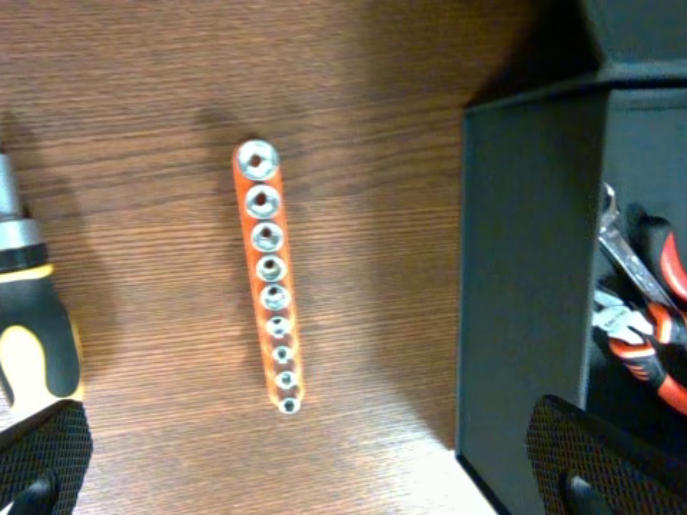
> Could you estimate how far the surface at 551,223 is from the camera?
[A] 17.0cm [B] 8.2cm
[A]
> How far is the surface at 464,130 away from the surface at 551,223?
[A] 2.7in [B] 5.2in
[A]
